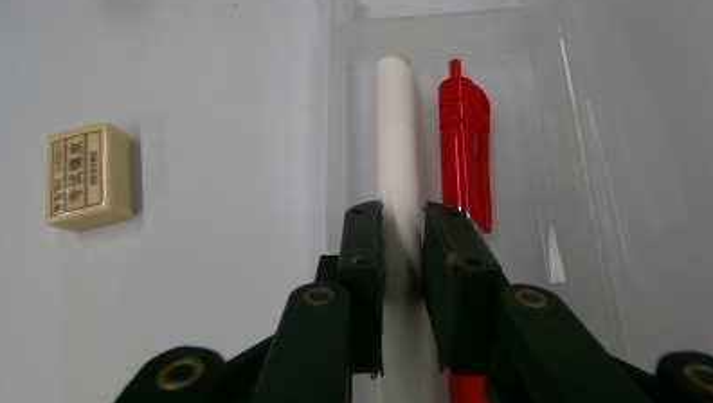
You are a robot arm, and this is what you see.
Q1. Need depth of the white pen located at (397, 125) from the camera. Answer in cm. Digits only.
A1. 11

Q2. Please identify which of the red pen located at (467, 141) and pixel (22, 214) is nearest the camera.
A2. red pen located at (467, 141)

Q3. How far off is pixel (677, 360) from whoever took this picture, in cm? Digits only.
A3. 5

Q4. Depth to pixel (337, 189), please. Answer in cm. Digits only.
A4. 13

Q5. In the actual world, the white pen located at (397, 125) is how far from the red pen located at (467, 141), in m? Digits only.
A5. 0.03

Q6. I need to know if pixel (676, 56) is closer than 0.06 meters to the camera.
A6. no

